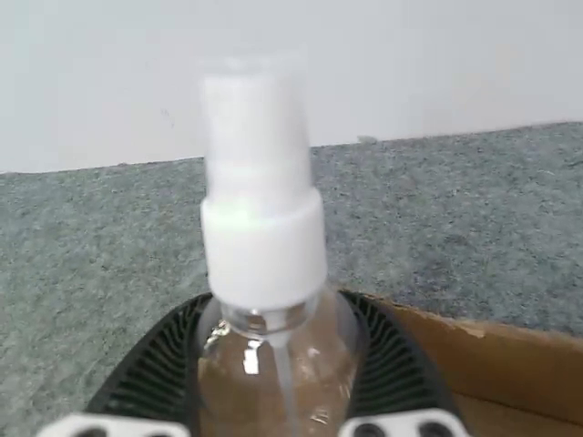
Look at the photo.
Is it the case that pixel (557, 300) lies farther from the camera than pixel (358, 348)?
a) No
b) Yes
b) Yes

